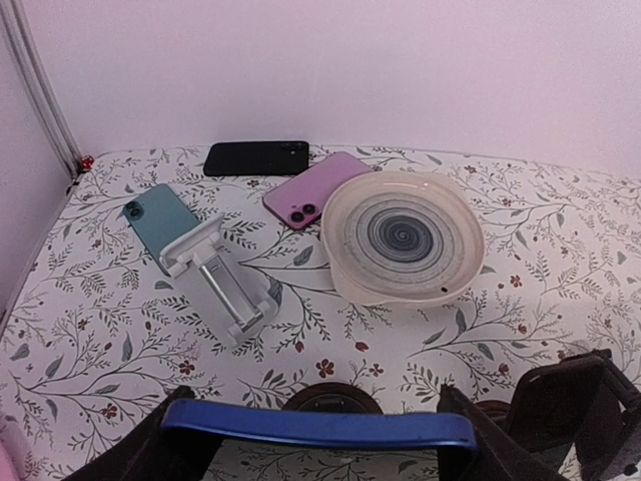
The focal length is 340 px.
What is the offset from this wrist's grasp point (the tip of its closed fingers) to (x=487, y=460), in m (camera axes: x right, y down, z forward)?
(0.038, -0.001, -0.034)

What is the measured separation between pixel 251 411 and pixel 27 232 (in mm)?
561

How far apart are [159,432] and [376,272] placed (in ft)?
0.955

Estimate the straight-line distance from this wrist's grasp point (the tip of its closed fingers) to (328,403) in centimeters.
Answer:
18.1

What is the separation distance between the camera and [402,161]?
47.2 centimetres

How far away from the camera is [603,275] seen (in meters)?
0.344

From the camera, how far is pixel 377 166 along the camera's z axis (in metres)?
0.463

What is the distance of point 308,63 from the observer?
1.307ft

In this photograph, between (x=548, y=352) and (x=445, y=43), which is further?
(x=445, y=43)

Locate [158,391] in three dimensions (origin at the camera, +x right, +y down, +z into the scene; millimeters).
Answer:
(-145, 142, 267)

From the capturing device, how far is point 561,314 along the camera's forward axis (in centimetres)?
31.4

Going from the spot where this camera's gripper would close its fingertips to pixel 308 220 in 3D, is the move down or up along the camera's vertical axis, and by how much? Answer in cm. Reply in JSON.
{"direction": "up", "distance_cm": 6.8}

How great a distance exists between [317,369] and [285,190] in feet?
0.728

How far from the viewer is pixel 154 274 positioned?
13.72 inches

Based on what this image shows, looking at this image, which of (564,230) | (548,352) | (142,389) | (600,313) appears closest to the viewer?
(142,389)

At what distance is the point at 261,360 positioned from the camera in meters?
0.292

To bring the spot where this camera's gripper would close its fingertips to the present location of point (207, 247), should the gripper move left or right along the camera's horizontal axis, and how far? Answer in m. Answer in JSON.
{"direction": "left", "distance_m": 0.095}

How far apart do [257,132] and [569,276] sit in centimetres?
47.0

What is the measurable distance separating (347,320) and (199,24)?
0.387 meters

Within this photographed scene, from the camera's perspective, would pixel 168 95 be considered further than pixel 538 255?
Yes

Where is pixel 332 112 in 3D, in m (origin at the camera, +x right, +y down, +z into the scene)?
(0.020, -0.170, 0.453)

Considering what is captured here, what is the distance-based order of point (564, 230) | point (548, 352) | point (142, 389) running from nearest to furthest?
point (142, 389)
point (548, 352)
point (564, 230)

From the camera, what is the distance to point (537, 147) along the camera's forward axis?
0.468m

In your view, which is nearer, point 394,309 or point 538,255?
point 394,309

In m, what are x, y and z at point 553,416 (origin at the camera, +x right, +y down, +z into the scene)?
(0.150, 0.115, 0.160)

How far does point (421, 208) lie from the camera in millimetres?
397

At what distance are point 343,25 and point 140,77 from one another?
286mm
